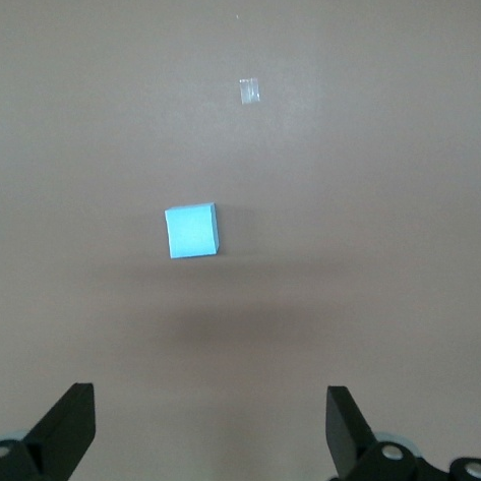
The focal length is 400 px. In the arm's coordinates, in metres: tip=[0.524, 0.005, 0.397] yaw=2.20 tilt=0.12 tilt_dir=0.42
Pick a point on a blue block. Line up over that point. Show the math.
Blue block: at (191, 230)
Going straight down, the gripper lands at: (236, 230)
Error right in the image: about -0.054 m
Error up in the image: about 0.011 m
Image right, in the arm's axes = (cos(yaw), sin(yaw)) = (cos(2.20), sin(2.20)) = (-0.589, 0.808)
Image up, in the arm's axes = (-sin(yaw), cos(yaw)) = (-0.808, -0.589)
Move = error right * image right + error up * image up = -0.054 * (-0.589, 0.808) + 0.011 * (-0.808, -0.589) = (0.023, -0.050) m
Target = tip + move = (0.524, 0.005) + (0.023, -0.050) = (0.547, -0.045) m
Length of the move = sqrt(0.023^2 + (-0.050)^2) = 0.055 m
Lined up before the move (within 0.02 m)? 0.055 >= 0.02, so no
